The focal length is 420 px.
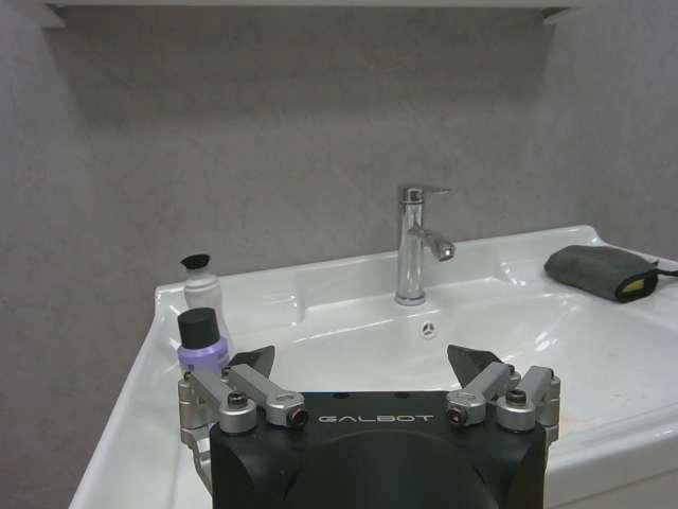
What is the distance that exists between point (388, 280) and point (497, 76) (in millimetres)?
386

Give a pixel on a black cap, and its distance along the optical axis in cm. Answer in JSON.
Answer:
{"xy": [199, 338], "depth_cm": 36.1}

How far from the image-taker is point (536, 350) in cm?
64.0

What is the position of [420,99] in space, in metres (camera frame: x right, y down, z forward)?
(0.128, -0.257, 0.667)

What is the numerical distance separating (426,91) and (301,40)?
21.1 centimetres

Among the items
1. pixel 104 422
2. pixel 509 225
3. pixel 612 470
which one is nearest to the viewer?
pixel 612 470

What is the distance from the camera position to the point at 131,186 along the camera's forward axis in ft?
1.945

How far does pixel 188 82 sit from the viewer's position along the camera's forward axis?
1.894 feet

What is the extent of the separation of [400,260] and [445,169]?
0.608 ft

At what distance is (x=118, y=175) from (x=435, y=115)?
0.493m

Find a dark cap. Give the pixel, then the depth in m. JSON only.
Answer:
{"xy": [195, 261], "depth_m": 0.463}

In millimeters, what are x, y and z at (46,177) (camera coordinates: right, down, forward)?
(-401, -112, 564)

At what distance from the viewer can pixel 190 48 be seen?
0.567 meters

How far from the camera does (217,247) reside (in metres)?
0.645

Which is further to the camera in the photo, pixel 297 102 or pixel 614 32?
pixel 614 32

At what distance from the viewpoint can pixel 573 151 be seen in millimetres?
769

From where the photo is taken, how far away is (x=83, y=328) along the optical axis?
2.053 ft

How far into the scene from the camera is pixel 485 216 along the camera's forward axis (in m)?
0.754

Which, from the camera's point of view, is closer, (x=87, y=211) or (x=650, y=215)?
(x=87, y=211)
